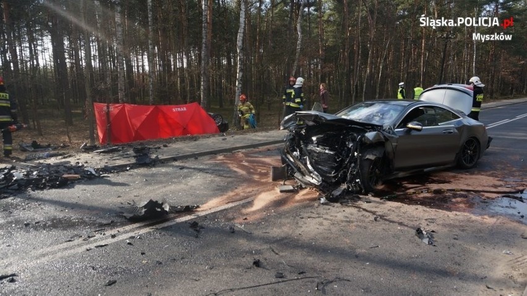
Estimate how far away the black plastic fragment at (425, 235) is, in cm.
419.5
